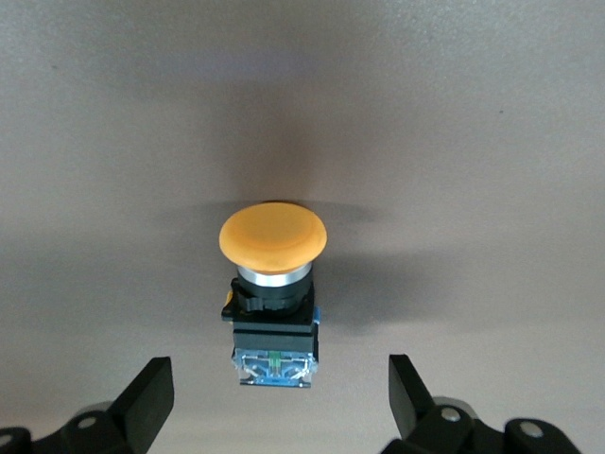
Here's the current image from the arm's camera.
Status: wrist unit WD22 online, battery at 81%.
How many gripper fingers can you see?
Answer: There are two gripper fingers in view.
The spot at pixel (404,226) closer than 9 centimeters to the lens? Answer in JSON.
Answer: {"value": false}
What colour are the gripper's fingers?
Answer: Black
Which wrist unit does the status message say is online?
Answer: The wrist unit that is online is WD22.
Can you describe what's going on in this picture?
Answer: A push button with a rounded top and a dark body lies on a plain greyish surface, with a clear bluish section at its lower end. Two black gripper fingers reach in from the bottom corners of the view. Soft shadows spread over the surface around the button.
